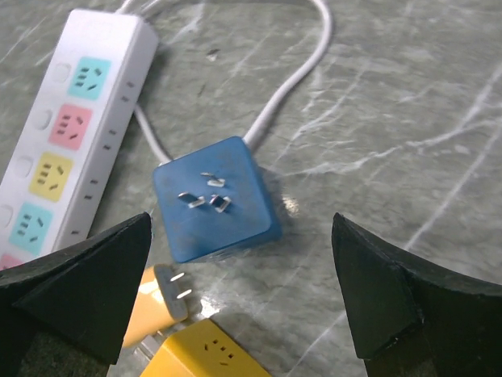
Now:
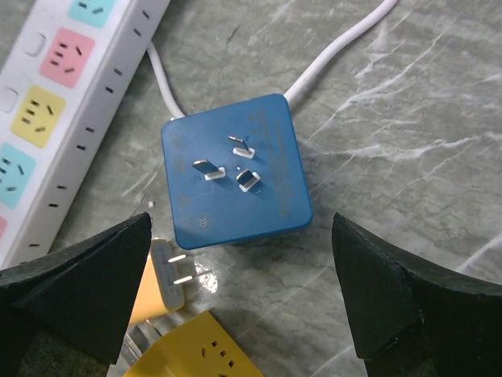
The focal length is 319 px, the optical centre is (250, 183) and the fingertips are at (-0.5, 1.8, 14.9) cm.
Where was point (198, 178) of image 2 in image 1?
[184, 207]
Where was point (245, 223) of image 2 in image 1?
[223, 236]
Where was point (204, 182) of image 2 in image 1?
[189, 210]
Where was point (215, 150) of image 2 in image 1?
[194, 184]
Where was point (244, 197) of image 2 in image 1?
[219, 217]
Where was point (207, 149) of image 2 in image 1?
[188, 184]
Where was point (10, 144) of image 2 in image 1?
[30, 202]
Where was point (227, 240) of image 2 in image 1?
[211, 252]
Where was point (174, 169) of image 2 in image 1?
[166, 203]
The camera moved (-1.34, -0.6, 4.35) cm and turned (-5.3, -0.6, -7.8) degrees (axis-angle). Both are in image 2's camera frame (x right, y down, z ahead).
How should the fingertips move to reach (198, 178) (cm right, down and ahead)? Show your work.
Same point in image 1: (184, 207)
Lens distortion: small
With the camera's turn undone = (184, 207) rotated by (5.3, 0.6, 7.8) degrees = (187, 169)
Parallax in x = 187 - 198 = -11 px
Pixels from centre = 187 - 250 = -63 px
Depth = (focal length * move right - pixels from centre * move ahead) / parallax = (319 * (-1.34) - (-63) * 4.35) / (-11) = (-427.46 - (-274.05)) / (-11) = -153.41 / (-11) = 13.9 cm
Right of the camera = (x - centre x) * depth / focal length = (198 - 250) * 13.9 / 319 = -2.3 cm
Down from the camera = (y - centre y) * depth / focal length = (178 - 183) * 13.9 / 319 = -0.2 cm
From the fingertips = (right, down, depth) - fingertips = (-2.3, -0.2, 13.9) - (-0.5, 1.8, 14.9) = (-1.8, -2.0, -1.0) cm
Is that point where the fingertips would close? no
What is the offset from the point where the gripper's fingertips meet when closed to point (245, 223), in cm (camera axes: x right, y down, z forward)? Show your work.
Same point in image 1: (223, 236)
Lens distortion: small
With the camera's turn undone = (223, 236) rotated by (5.3, 0.6, 7.8) degrees = (222, 202)
Parallax in x = 222 - 245 = -23 px
Pixels from centre = 222 - 250 = -28 px
Depth = (focal length * move right - pixels from centre * move ahead) / parallax = (319 * (-1.34) - (-28) * 4.35) / (-23) = (-427.46 - (-121.8)) / (-23) = -305.66 / (-23) = 13.3 cm
Right of the camera = (x - centre x) * depth / focal length = (245 - 250) * 13.3 / 319 = -0.2 cm
Down from the camera = (y - centre y) * depth / focal length = (223 - 183) * 13.3 / 319 = 1.7 cm
From the fingertips = (right, down, depth) - fingertips = (-0.2, 1.7, 13.3) - (-0.5, 1.8, 14.9) = (0.3, -0.1, -1.6) cm
Is that point where the fingertips would close? maybe
